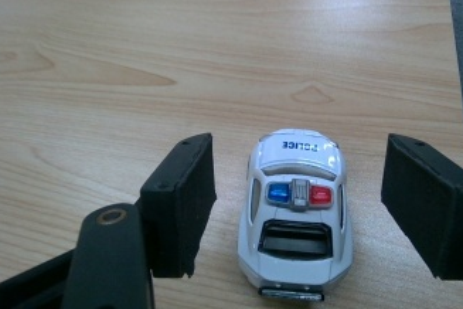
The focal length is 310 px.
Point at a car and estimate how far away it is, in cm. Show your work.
Position in the image: (295, 230)
Edge pixels: (241, 214), (347, 214)
Span in the image = 347 - 241 = 106 px
Real span ~ 3.7 cm
Depth = focal length * real span / span in the image = 310 * 3.7 / 106 = 10.8 cm
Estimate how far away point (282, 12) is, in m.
0.19
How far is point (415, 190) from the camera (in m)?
0.08
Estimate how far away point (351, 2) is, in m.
0.20
